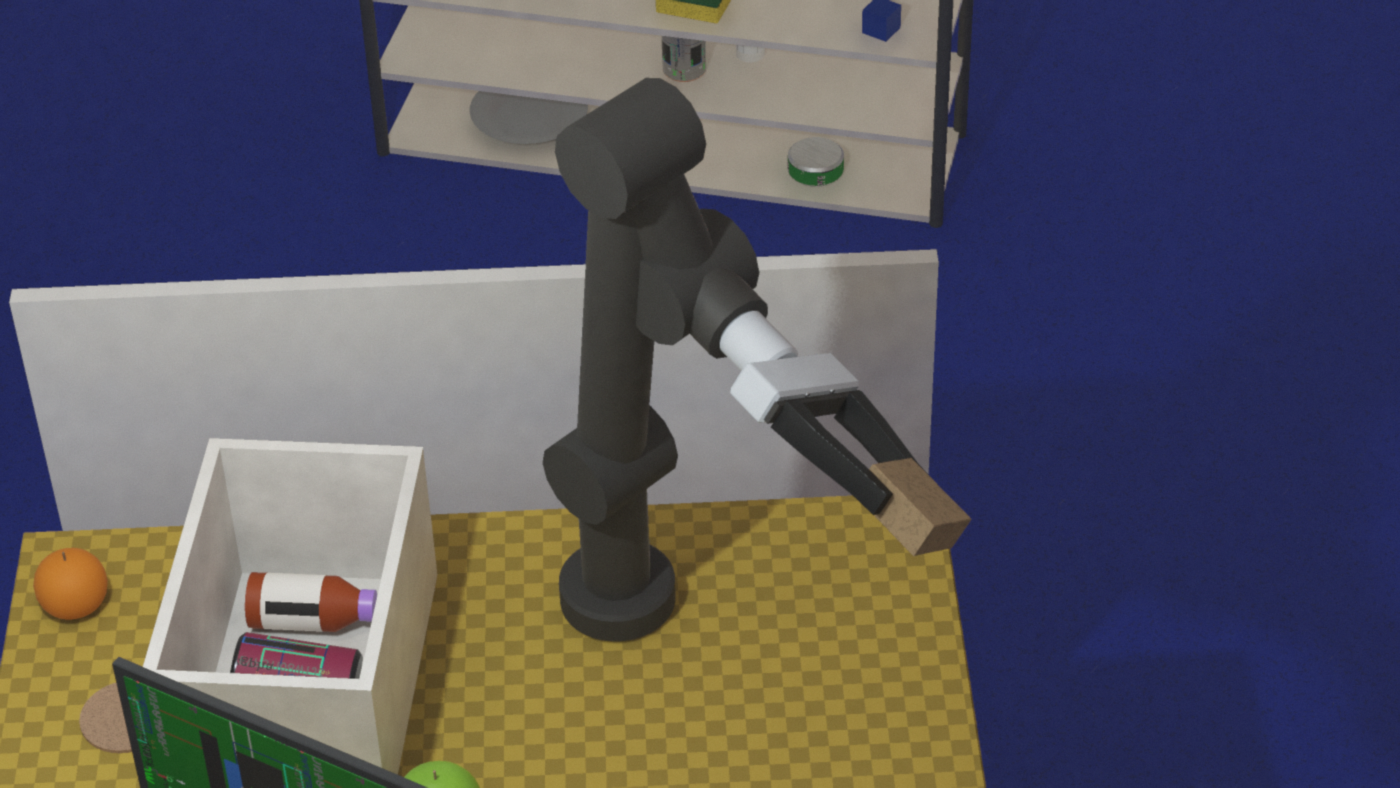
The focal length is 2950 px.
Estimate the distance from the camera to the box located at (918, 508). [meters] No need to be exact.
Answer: 2.3 meters
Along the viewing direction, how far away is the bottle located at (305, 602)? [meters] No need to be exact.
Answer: 2.7 meters
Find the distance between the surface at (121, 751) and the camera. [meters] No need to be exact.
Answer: 2.7 meters
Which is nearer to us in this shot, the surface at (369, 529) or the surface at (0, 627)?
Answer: The surface at (369, 529)
